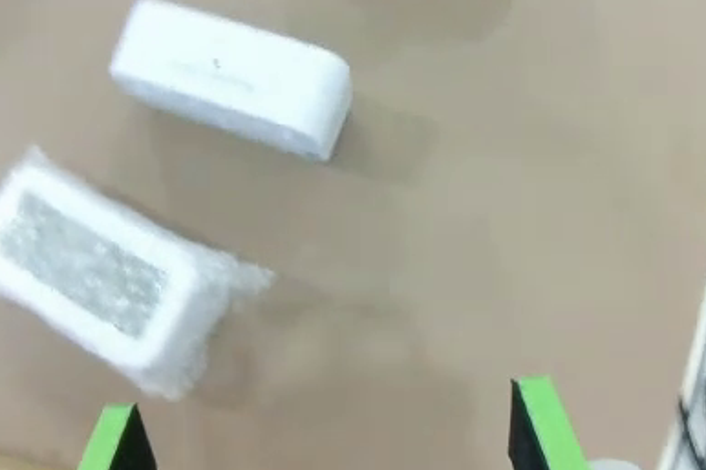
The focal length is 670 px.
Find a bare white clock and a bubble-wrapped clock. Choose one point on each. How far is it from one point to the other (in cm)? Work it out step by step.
Bare white clock: at (233, 77), depth ≈ 35.3 cm
Bubble-wrapped clock: at (105, 271), depth ≈ 35.8 cm
Gap across the image ≈ 12.9 cm
Depth gap = 35.8 − 35.3 = 0.5 cm
Straight-line distance = √(gap across the image² + depth gap²) = √(12.9² + 0.5²) = 12.9 cm
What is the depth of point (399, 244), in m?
0.404
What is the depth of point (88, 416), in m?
0.401
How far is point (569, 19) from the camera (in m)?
0.419
